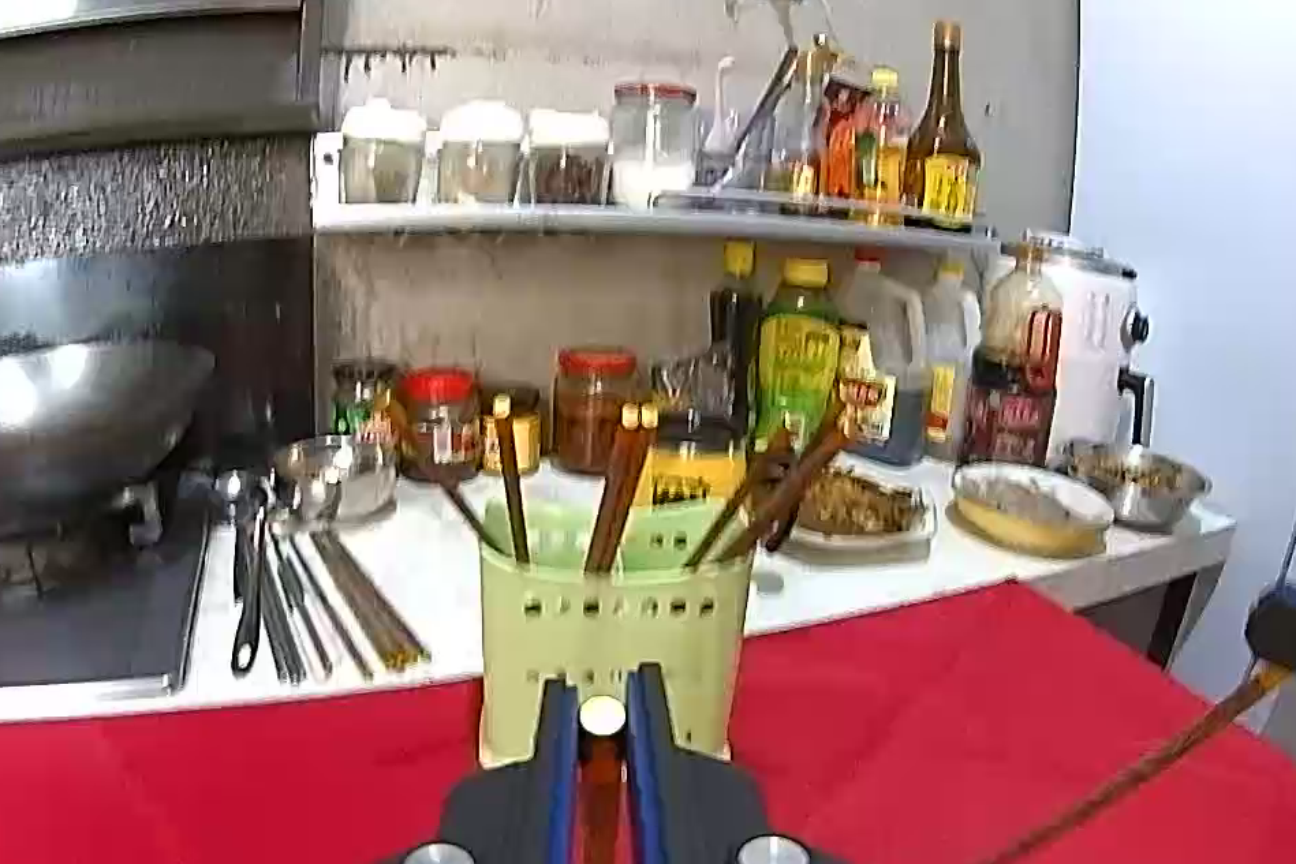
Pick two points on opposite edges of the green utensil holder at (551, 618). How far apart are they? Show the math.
True size: about 13.2 cm
Opposite edges: (482, 634), (742, 634)
Size in pixels = 742 - 482 = 260 px
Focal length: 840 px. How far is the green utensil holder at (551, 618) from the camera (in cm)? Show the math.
Distance from the camera = focal length * true size / size in pixels = 840 * 13.2 / 260 = 42.6 cm
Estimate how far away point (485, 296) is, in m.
0.89
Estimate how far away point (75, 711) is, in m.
0.45
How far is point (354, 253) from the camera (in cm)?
82.9
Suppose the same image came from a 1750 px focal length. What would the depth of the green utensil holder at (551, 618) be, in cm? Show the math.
Distance from the camera = focal length * true size / size in pixels = 1750 * 13.2 / 260 = 88.8 cm
